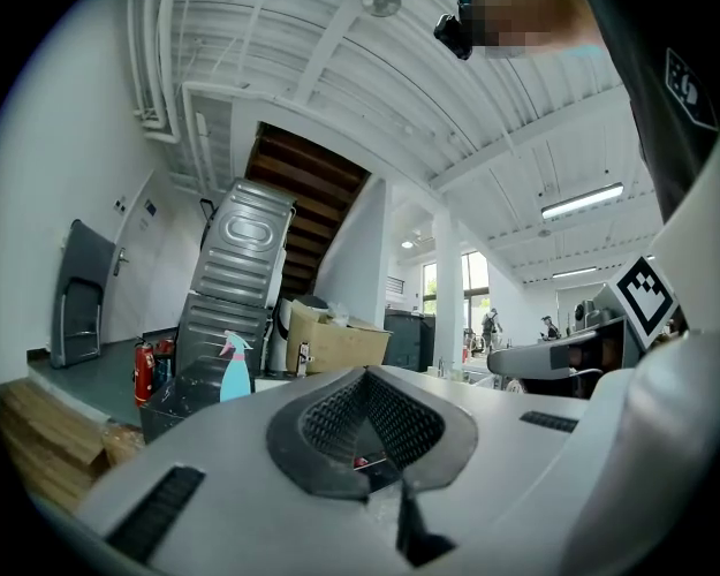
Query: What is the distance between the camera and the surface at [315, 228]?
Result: 2.14 metres.
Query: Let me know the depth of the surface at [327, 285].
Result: 2.45 metres.
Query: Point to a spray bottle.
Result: [234, 368]
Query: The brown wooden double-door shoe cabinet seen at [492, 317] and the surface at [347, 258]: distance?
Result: Can't see any brown wooden double-door shoe cabinet.
